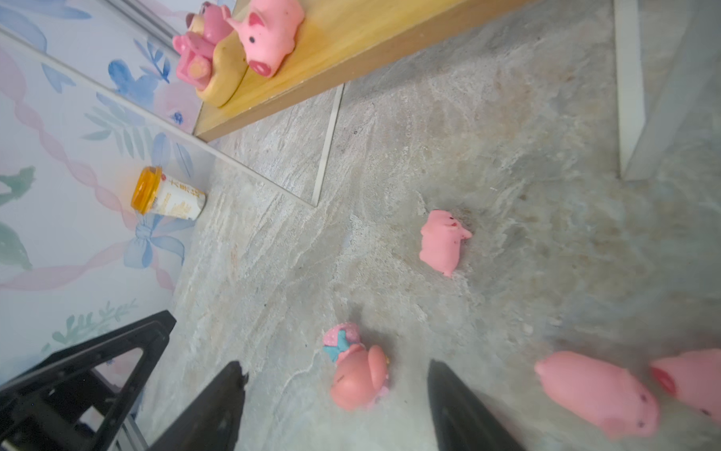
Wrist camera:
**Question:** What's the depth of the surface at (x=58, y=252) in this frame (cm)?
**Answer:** Approx. 42.2 centimeters.

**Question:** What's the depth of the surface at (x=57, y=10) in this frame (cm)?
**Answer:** Approx. 41.7 centimeters.

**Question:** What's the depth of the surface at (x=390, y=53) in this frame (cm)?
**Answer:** Approx. 11.4 centimeters.

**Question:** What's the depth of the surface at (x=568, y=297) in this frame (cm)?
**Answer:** Approx. 18.5 centimeters.

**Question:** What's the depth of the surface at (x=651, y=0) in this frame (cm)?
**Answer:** Approx. 20.8 centimeters.

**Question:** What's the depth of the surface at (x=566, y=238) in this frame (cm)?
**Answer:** Approx. 19.4 centimeters.

